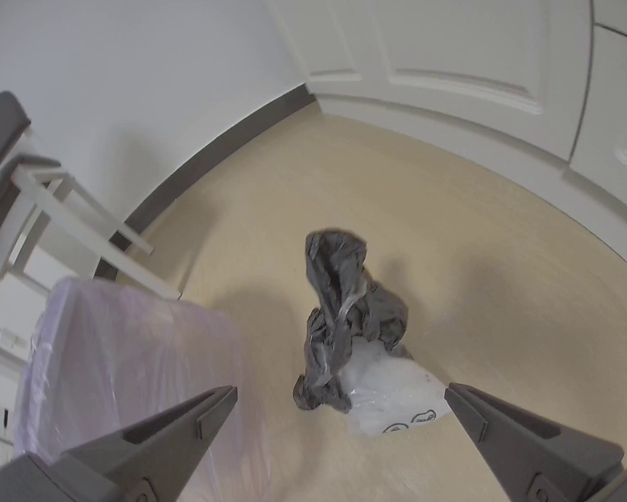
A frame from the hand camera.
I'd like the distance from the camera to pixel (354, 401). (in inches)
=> Roughly 6.0 in.
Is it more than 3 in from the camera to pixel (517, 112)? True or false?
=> True.
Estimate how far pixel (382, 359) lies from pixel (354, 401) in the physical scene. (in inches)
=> Roughly 1.6 in.
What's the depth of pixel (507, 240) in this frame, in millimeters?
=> Roughly 242 mm.
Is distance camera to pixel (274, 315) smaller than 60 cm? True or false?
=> True.
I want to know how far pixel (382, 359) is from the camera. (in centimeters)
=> Roughly 15.8 cm.
